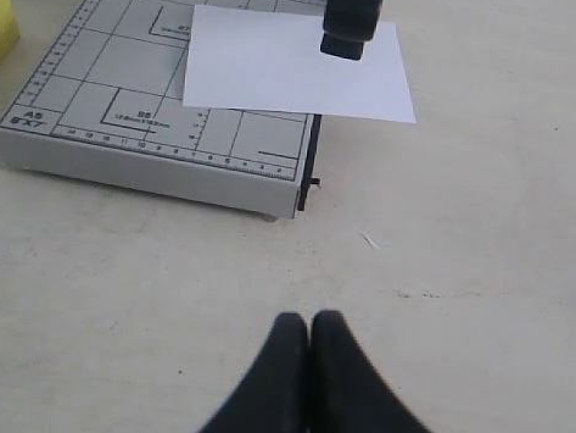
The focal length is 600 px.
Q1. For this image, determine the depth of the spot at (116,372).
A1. The depth is 30.4 centimeters.

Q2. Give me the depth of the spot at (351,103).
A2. I'd say 38.8 centimeters.

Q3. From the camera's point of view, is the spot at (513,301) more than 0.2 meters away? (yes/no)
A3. yes

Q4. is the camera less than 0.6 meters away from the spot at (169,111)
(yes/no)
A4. yes

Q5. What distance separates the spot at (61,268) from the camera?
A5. I'd estimate 33.8 centimeters.

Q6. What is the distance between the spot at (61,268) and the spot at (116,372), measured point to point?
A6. Approximately 7.1 centimeters.

